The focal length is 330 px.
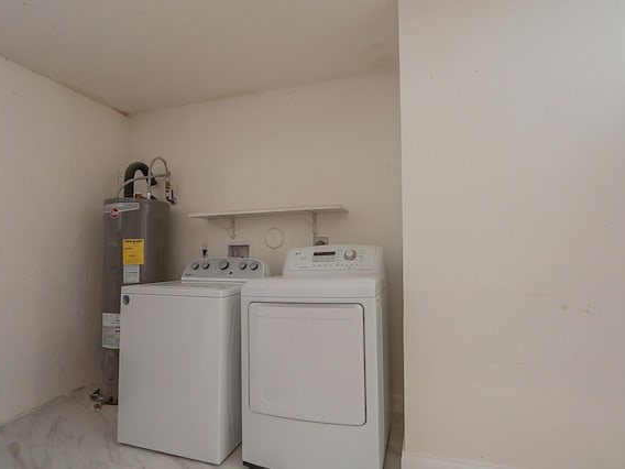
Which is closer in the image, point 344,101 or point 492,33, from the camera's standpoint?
point 492,33

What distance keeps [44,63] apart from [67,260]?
4.13 ft

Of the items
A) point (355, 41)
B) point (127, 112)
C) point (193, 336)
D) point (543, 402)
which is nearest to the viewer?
point (543, 402)

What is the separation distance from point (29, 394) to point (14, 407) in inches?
3.5

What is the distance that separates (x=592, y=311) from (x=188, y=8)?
7.07 ft

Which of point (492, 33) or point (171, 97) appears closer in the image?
point (492, 33)

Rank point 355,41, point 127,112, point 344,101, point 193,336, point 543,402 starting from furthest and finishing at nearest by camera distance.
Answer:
1. point 127,112
2. point 344,101
3. point 355,41
4. point 193,336
5. point 543,402

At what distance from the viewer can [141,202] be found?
6.97 ft

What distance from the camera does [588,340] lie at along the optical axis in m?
1.24

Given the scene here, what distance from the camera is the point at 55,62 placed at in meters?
1.98

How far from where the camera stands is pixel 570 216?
1271 millimetres

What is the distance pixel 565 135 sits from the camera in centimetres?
129

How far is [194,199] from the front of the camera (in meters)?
2.56

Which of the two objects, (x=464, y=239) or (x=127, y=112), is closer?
(x=464, y=239)

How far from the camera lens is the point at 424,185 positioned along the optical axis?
4.68 feet

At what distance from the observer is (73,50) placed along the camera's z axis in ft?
6.12

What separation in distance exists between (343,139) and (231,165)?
87cm

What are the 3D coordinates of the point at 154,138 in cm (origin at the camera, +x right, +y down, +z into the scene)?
(-131, -80, 270)

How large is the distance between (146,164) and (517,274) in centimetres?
268

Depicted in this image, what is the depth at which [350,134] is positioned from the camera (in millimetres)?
2208

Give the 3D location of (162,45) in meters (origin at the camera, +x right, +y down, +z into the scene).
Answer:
(-0.86, -1.07, 1.86)

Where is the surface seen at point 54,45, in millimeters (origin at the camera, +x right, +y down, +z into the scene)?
(-1451, -1061, 1820)

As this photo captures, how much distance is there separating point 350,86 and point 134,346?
6.63ft
